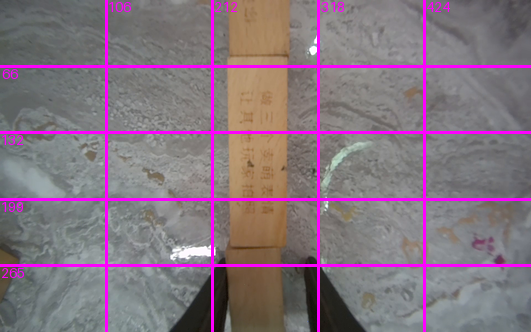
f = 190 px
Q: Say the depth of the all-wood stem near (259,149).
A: about 7.8 centimeters
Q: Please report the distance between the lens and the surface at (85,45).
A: about 8.9 centimeters
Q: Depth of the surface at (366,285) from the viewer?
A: about 9.8 centimeters
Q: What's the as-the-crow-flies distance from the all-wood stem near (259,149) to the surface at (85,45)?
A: about 9.7 centimeters
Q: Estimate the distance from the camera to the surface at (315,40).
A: about 8.8 centimeters
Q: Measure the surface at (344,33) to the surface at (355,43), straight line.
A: about 0.7 centimeters
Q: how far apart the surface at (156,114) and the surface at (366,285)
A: about 13.5 centimeters
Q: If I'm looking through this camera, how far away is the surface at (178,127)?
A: about 9.2 centimeters
